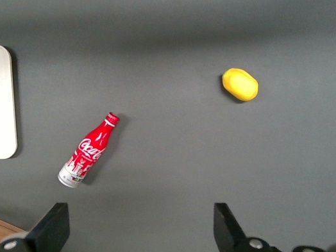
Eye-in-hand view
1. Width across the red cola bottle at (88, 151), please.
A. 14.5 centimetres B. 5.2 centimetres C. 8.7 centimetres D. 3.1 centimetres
B
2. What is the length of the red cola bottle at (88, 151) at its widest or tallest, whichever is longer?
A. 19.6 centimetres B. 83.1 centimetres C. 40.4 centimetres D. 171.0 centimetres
A
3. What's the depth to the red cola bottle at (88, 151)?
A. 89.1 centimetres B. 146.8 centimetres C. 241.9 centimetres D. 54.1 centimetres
D
